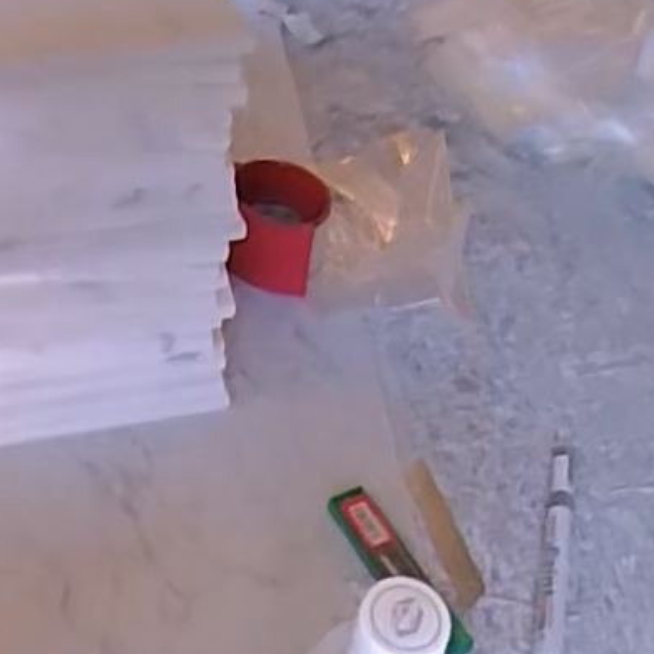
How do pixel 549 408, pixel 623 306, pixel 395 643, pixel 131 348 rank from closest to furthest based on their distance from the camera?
pixel 395 643 → pixel 131 348 → pixel 549 408 → pixel 623 306

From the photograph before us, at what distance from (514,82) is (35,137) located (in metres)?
0.561

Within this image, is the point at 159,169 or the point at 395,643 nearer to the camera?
the point at 395,643

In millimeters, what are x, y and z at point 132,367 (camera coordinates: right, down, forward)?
(-118, 24, 616)

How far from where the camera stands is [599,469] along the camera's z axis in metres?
0.662

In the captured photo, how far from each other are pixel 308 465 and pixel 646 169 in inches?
17.43

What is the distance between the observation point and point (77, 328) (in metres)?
0.587

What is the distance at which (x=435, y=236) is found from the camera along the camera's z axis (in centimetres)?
74.1

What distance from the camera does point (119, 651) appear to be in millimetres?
526

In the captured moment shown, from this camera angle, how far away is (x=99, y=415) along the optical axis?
24.81 inches

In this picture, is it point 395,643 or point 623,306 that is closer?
point 395,643

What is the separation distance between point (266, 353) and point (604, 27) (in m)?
0.490

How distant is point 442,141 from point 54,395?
17.49 inches

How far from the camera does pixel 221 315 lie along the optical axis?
608 mm

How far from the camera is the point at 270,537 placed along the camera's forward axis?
579 millimetres

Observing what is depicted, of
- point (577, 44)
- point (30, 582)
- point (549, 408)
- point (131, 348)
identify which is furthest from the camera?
point (577, 44)

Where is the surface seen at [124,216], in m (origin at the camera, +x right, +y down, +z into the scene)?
(-0.110, -0.060, 0.543)

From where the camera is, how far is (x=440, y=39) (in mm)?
1019

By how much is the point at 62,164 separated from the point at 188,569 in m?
0.231

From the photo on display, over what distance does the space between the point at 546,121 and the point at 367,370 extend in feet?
1.117

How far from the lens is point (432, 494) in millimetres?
623

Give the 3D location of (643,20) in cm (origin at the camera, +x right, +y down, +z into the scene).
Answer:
(29.5, -28.6, 92.6)
